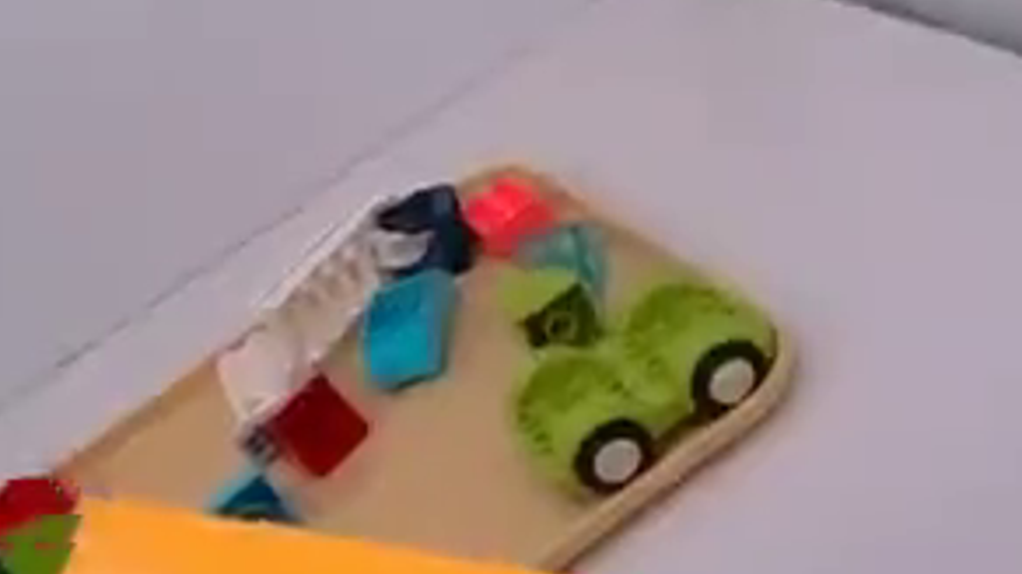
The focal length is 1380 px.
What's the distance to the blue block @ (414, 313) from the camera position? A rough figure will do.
Depth: 0.60 m.
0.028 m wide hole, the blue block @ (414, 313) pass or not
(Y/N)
N
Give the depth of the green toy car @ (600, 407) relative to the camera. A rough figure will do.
0.47 m or so.
